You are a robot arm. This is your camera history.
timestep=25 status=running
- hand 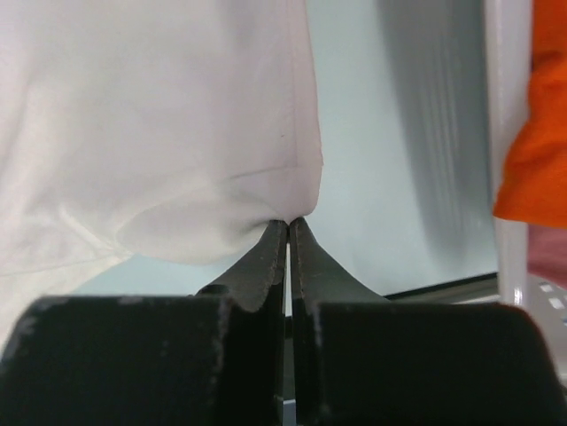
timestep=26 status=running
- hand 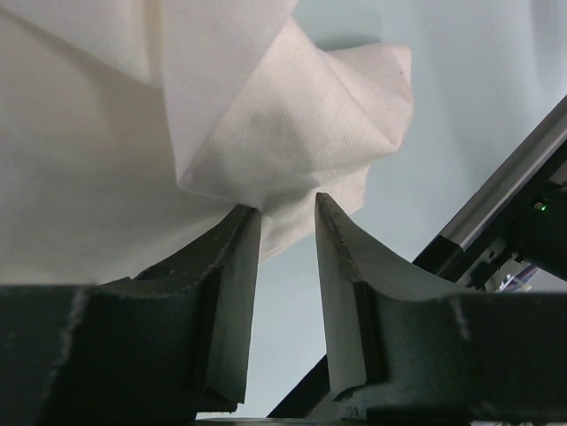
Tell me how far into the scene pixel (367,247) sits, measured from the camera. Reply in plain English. The camera sees pixel (367,247) at a depth of 8.1 cm.
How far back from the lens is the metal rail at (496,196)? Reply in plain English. The metal rail at (496,196) sits 25.5 cm from the camera.
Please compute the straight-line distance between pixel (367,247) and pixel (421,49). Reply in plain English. Taking depth into account, pixel (367,247) and pixel (421,49) are 14.4 cm apart.
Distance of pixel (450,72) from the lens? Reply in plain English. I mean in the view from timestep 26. The distance from the camera to pixel (450,72) is 19.6 cm.
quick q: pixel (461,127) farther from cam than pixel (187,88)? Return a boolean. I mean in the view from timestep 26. true
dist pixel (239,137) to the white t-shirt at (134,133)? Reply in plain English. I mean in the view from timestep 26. The estimated distance from the white t-shirt at (134,133) to pixel (239,137) is 3.8 cm.
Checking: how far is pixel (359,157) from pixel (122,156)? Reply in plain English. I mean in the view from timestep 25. A straight line from pixel (359,157) to pixel (122,156) would be 17.2 cm long.
